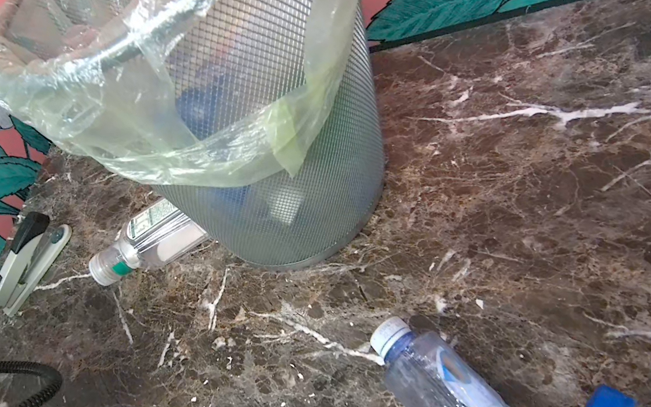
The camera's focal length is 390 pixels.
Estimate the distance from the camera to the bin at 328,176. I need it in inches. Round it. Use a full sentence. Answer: The bin at 328,176 lies at roughly 13 in from the camera.
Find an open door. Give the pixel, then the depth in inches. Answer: There isn't an open door in this view.
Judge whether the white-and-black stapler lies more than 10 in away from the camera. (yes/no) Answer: yes
